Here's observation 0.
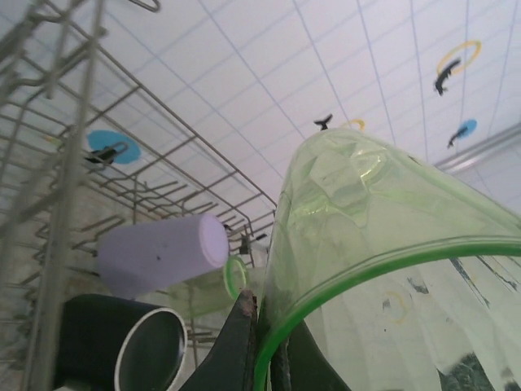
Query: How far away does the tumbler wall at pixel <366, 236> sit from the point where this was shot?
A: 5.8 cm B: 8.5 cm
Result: B
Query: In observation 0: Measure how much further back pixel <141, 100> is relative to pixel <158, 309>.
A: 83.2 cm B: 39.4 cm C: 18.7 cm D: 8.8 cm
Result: C
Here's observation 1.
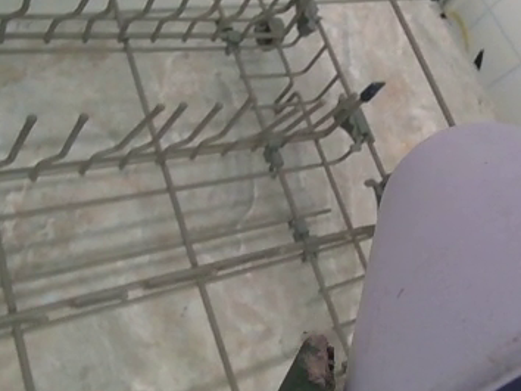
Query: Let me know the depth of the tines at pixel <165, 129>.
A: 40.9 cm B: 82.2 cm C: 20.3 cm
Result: A
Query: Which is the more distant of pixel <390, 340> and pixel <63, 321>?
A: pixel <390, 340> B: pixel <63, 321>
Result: B
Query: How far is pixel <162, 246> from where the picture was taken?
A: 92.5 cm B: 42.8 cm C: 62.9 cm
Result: B
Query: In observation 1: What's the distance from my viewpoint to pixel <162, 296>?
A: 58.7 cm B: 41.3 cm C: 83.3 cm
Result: B
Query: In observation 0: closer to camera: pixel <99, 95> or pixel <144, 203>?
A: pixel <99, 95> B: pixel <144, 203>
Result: A
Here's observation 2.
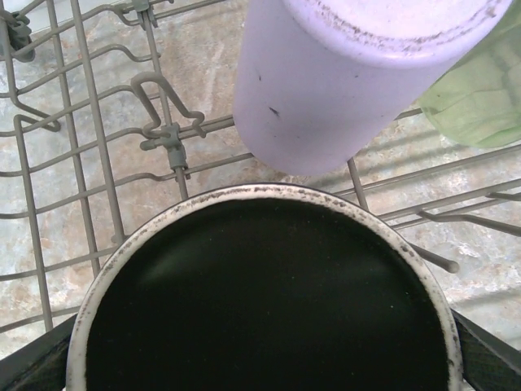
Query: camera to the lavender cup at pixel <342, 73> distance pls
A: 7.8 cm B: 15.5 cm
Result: A
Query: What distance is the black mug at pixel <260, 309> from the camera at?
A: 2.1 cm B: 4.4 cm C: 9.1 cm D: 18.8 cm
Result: C
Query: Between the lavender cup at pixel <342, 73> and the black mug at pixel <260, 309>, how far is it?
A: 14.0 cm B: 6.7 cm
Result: B
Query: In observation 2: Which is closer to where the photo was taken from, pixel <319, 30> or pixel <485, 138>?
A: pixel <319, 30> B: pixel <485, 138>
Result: A
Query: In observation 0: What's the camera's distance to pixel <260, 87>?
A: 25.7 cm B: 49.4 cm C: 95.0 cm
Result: B
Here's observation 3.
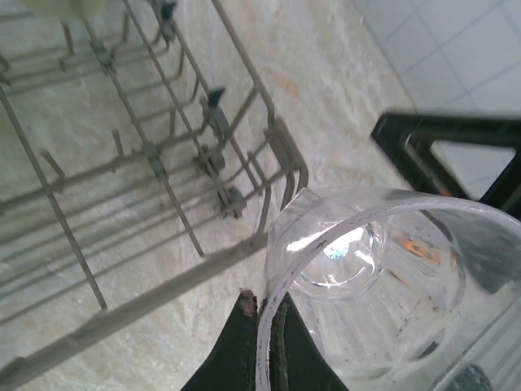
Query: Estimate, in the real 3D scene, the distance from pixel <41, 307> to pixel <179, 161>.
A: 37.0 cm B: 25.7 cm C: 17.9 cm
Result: C
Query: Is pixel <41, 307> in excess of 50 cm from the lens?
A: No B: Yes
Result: A
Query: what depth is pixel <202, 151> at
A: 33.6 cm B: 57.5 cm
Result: A
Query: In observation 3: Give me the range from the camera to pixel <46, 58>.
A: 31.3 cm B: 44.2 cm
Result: A
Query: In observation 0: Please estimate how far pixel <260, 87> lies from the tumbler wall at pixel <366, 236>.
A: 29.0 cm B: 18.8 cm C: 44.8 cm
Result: C
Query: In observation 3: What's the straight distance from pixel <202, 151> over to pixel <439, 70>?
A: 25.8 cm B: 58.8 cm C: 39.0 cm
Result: C
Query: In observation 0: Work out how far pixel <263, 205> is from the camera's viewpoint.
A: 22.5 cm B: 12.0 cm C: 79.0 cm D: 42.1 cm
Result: C
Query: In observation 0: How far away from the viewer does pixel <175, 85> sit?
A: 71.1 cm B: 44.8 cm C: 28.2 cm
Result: B
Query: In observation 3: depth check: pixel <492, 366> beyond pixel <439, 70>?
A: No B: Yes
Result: A
